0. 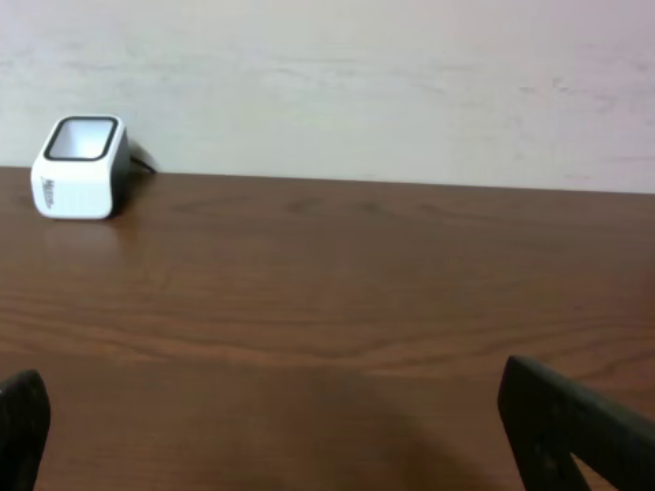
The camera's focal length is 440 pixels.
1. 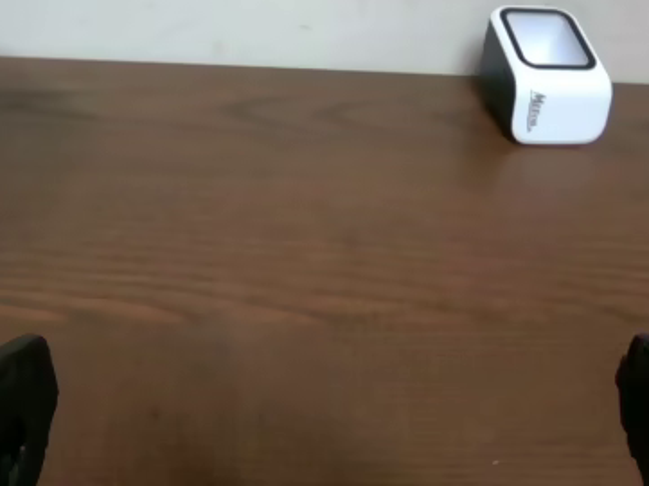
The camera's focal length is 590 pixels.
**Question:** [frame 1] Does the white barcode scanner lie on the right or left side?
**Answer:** right

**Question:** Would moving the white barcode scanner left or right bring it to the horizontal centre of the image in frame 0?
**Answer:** right

